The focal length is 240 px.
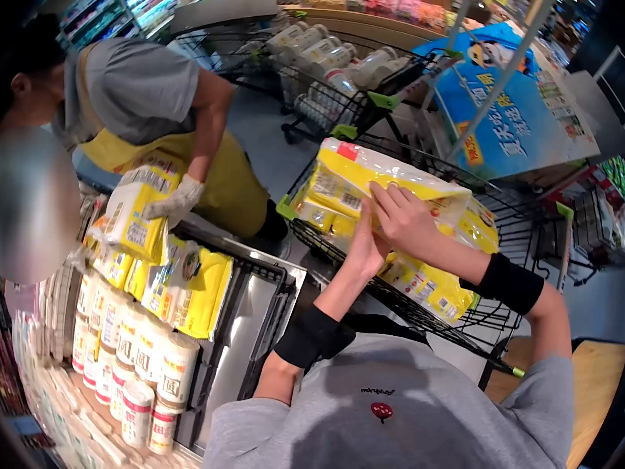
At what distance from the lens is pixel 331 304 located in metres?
0.354

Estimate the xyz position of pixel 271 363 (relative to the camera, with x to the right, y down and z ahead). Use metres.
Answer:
(-0.067, 0.203, 0.336)

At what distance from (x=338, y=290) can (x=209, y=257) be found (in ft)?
1.323

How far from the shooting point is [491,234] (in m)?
0.681

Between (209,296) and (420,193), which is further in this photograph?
(209,296)

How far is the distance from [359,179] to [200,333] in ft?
1.860

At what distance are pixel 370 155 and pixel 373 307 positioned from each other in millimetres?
1162

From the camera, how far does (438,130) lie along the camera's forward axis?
1.119m

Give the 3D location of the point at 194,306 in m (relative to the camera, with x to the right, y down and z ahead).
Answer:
(-0.327, 0.198, 0.586)

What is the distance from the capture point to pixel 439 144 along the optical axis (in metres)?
1.126

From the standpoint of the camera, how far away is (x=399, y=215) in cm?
28.8

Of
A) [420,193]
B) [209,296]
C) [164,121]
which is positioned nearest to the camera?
[420,193]

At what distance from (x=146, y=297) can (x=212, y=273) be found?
0.253 meters

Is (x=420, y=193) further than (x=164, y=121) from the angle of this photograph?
No

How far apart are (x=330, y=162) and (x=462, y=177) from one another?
43.77 inches

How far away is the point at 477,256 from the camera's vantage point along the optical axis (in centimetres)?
26.7

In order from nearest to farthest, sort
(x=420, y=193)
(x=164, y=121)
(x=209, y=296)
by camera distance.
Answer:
1. (x=420, y=193)
2. (x=164, y=121)
3. (x=209, y=296)

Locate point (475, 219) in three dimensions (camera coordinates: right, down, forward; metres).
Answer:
(0.562, -0.052, 0.691)

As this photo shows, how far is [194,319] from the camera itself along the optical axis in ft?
1.896

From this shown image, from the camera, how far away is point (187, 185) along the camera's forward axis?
451mm

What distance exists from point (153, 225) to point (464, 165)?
3.886ft

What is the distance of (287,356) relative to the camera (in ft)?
1.116
